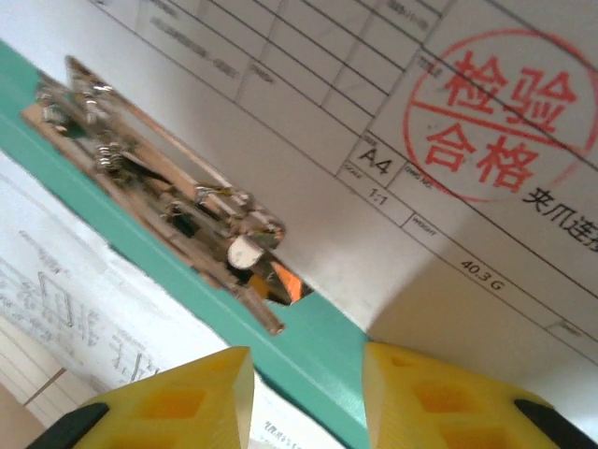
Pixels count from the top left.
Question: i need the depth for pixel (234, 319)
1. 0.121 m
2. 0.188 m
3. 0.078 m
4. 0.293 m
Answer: 1

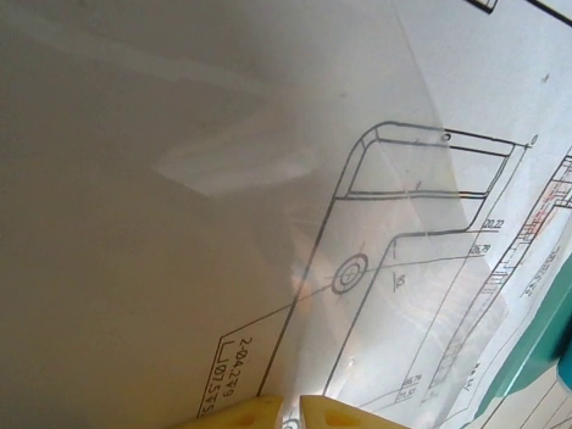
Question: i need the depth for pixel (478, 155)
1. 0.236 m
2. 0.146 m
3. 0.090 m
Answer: 3

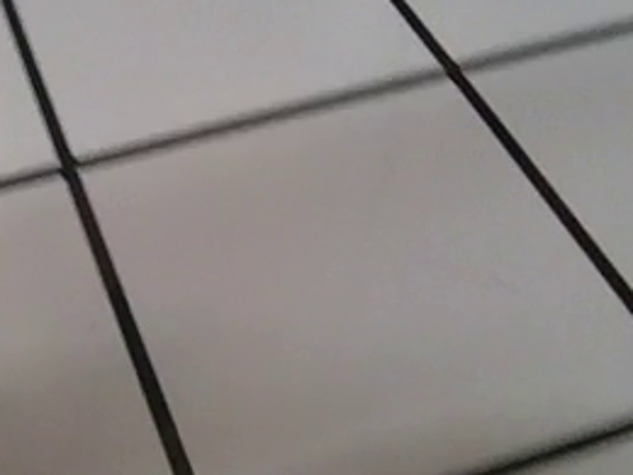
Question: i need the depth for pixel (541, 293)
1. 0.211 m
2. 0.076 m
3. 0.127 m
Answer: 1

